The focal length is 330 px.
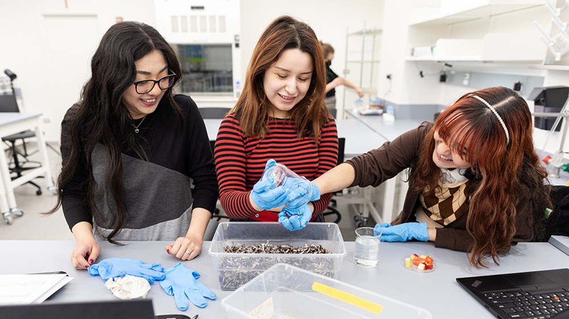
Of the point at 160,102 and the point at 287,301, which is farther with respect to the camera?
the point at 160,102

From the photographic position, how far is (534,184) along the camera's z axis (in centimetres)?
97

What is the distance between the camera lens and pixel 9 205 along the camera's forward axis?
8.91ft

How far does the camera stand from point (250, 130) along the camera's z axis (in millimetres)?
1076

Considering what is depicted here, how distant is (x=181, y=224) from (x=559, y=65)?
189 centimetres

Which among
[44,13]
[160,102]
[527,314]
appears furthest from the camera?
[44,13]

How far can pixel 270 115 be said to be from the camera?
113 centimetres

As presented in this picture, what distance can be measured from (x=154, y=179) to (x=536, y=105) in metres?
1.76

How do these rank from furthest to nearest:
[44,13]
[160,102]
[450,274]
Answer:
[44,13] > [160,102] > [450,274]

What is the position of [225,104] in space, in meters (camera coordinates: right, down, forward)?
(-0.85, -0.79, 4.71)

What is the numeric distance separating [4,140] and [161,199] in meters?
2.89

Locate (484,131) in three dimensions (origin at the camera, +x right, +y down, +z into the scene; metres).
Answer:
(0.54, -0.07, 0.88)

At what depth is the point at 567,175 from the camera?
1632 millimetres

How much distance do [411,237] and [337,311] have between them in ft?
1.45

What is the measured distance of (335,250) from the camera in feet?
3.02

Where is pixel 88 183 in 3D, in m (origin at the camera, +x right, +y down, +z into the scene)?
(-0.66, 0.08, 1.09)

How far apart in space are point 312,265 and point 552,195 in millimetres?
1023

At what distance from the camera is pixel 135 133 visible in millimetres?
1137

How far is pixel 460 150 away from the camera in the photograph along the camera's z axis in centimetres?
92

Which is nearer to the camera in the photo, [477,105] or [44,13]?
[477,105]

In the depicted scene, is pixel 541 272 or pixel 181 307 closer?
pixel 181 307

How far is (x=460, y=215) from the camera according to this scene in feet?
3.57

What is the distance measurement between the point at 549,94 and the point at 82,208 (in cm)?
199
